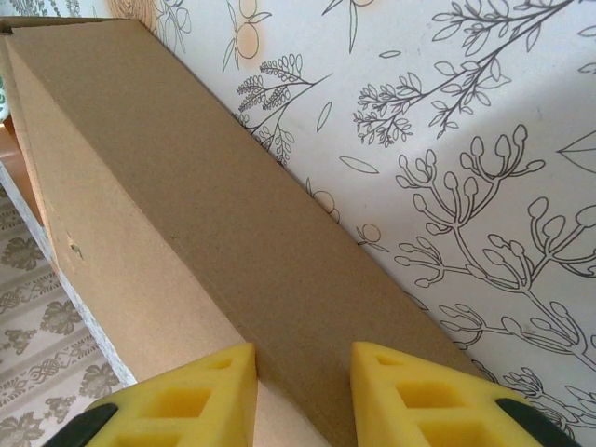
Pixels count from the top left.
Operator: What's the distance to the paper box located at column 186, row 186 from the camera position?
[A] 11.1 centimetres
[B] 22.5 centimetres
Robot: A
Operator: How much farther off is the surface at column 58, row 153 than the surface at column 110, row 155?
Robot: 2.1 centimetres.
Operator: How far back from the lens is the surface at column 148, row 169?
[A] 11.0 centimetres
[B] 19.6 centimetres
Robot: A
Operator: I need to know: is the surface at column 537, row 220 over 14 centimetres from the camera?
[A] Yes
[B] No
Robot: B
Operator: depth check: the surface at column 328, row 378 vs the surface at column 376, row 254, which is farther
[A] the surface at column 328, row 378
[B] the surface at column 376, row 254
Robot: B
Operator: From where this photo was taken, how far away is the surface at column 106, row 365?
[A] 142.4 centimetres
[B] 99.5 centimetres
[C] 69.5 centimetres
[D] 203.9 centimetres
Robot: C
